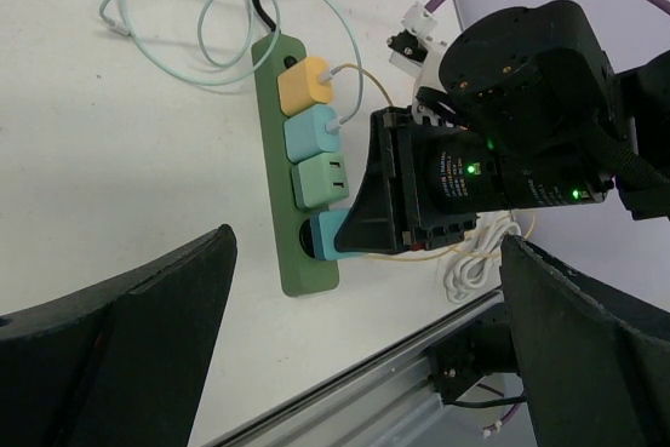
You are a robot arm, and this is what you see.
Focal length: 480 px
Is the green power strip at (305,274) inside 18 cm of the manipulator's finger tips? No.
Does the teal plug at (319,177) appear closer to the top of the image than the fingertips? Yes.
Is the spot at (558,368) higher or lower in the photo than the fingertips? Lower.
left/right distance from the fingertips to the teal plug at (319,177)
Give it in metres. 0.052 m left.
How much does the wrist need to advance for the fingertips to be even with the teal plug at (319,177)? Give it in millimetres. 175 mm.
